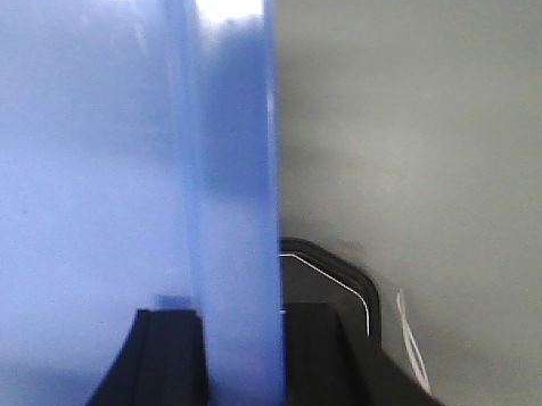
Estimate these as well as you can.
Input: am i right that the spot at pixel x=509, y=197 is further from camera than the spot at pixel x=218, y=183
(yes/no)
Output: yes
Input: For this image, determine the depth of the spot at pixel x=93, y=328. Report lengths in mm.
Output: approx. 138 millimetres
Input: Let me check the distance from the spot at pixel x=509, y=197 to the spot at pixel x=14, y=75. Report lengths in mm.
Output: approx. 927 millimetres
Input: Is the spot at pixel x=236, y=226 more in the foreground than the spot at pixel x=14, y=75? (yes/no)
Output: yes
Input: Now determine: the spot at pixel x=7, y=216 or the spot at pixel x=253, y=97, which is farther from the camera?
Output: the spot at pixel x=7, y=216
